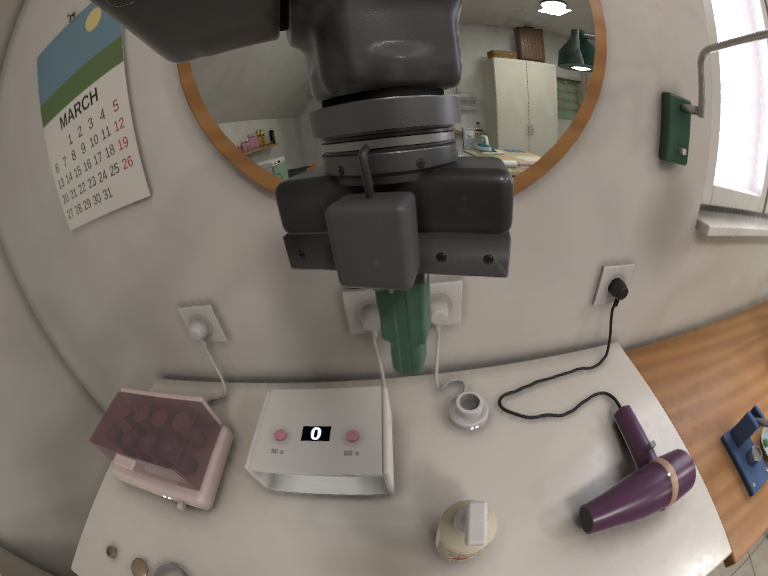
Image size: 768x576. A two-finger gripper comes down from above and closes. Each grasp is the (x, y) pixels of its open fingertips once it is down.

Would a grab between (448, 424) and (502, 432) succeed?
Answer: No

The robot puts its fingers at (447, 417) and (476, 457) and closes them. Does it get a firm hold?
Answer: No

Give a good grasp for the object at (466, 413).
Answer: [[441, 410], [493, 417]]

